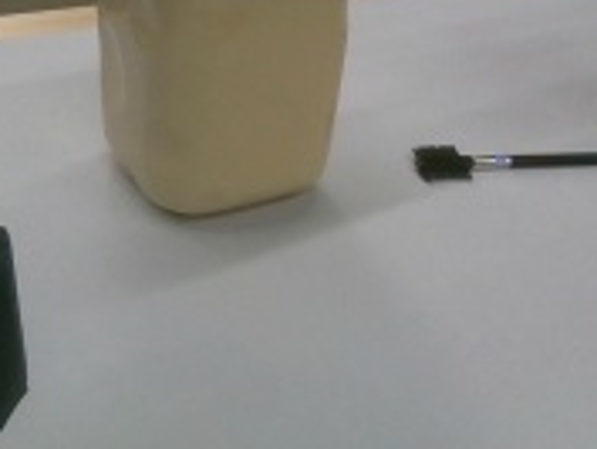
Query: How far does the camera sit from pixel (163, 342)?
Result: 0.239 m or so.
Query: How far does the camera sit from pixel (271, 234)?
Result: 0.295 m or so.
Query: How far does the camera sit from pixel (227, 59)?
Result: 0.256 m or so.
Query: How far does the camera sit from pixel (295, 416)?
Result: 0.220 m or so.
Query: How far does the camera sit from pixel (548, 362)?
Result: 0.250 m or so.
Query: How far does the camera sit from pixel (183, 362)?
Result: 0.233 m or so.
